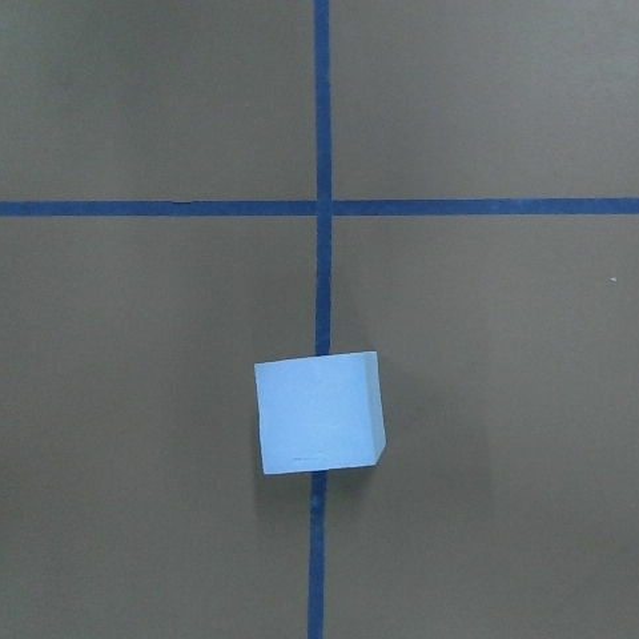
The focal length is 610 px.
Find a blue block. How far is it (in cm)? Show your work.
Pixel: (318, 402)
Edge pixels: (314, 356), (325, 469)
Apparent size = sqrt((325 - 314)^2 + (469 - 356)^2) = 114 px
Real size: about 6.1 cm
Depth = focal length * real size / apparent size = 610 * 6.1 / 114 = 32.6 cm
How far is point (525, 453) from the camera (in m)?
0.383
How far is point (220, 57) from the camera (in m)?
0.408
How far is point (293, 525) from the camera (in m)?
0.395
